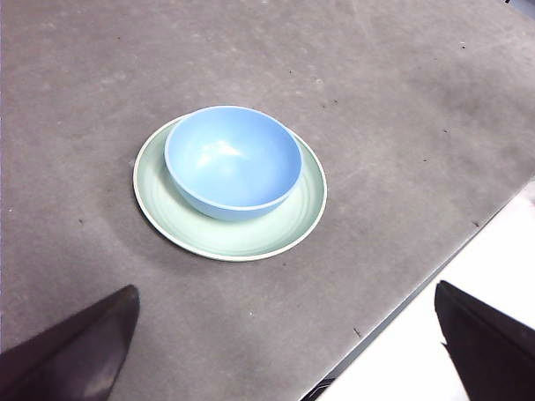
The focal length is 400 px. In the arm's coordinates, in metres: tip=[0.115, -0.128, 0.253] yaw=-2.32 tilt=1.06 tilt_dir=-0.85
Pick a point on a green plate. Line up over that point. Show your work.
Green plate: at (261, 237)
Where the gripper would land: below the picture
Gap right in the picture ≈ 0.012 m
Gap up in the picture ≈ 0.174 m
Picture right, in the arm's axes = (cos(yaw), sin(yaw)) = (cos(-2.32), sin(-2.32)) = (-0.681, -0.732)
Picture up, in the arm's axes = (-sin(yaw), cos(yaw)) = (0.732, -0.681)
Move = gap right × picture right + gap up × picture up = 0.012 × (-0.681, -0.732) + 0.174 × (0.732, -0.681) = (0.119, -0.127) m
Target = tip + move = (0.115, -0.128) + (0.119, -0.127) = (0.234, -0.255) m
Distance to move = √(0.119² + (-0.127)²) = 0.174 m
Lined up to begin with (within 0.02 m)? 0.174 ≥ 0.02, so no
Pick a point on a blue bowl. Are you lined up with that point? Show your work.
Blue bowl: at (234, 159)
Where the gripper would land: below the picture
Gap right in the picture ≈ -0.024 m
Gap up in the picture ≈ 0.267 m
Picture right, in the arm's axes = (cos(yaw), sin(yaw)) = (cos(-2.32), sin(-2.32)) = (-0.681, -0.732)
Picture up, in the arm's axes = (-sin(yaw), cos(yaw)) = (0.732, -0.681)
Move = gap right × picture right + gap up × picture up = -0.024 × (-0.681, -0.732) + 0.267 × (0.732, -0.681) = (0.212, -0.164) m
Target = tip + move = (0.115, -0.128) + (0.212, -0.164) = (0.327, -0.292) m
Distance to move = √(0.212² + (-0.164)²) = 0.268 m
Lined up (within 0.02 m)? 0.268 ≥ 0.02, so no
